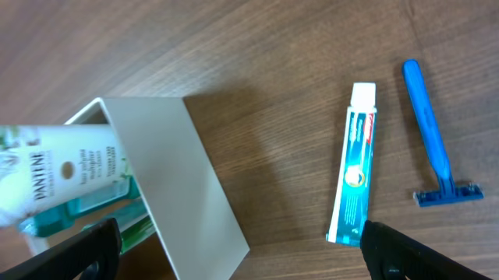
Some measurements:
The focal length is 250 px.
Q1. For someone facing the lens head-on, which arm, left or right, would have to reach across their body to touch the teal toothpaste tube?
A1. Right

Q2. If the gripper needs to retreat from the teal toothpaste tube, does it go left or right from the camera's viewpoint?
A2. Left

